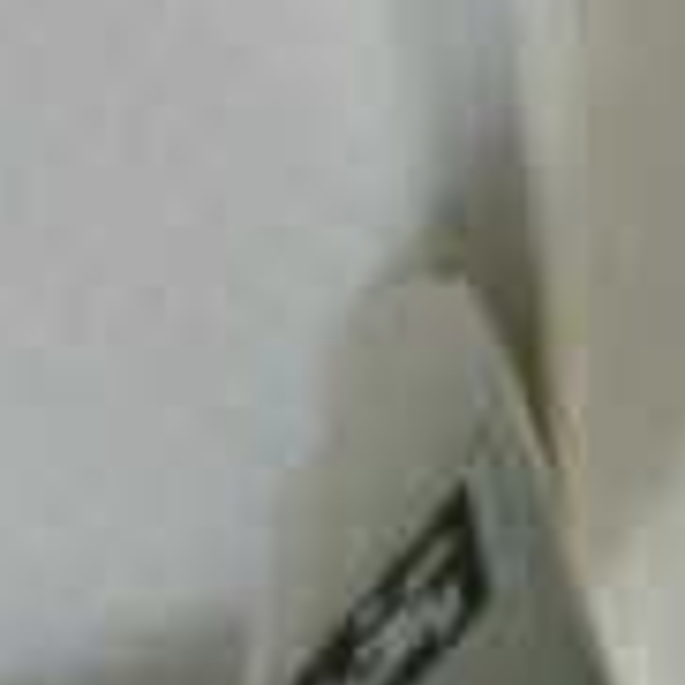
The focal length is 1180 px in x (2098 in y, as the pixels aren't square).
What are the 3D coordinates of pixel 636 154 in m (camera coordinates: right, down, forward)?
(0.038, -0.014, 0.151)

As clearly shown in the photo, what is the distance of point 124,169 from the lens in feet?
0.584

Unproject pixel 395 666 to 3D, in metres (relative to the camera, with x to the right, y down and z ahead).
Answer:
(0.004, 0.016, 0.102)

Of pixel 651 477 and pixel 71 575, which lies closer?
pixel 651 477

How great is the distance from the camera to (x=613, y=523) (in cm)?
15.8

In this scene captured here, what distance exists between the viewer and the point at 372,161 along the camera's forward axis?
0.582ft

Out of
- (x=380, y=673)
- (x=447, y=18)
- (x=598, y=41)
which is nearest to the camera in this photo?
(x=380, y=673)

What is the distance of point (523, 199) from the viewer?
0.581ft

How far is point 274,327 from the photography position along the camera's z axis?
0.592ft

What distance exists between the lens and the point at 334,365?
17.9 centimetres

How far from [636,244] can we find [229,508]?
0.220ft

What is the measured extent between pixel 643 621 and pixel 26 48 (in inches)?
3.85

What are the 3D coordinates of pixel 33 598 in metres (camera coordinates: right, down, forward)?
(-0.046, 0.022, 0.185)

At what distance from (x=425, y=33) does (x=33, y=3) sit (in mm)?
55

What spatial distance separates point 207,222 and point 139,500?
1.03 inches

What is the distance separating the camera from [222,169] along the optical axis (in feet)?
0.584

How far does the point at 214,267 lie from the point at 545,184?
53 mm

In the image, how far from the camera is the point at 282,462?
18.3 centimetres

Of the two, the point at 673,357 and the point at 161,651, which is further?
the point at 161,651

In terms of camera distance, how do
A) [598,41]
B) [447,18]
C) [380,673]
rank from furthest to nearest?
[447,18] > [598,41] > [380,673]

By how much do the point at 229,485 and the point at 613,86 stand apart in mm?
68

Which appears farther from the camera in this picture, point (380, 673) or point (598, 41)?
point (598, 41)

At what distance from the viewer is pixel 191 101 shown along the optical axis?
177 millimetres
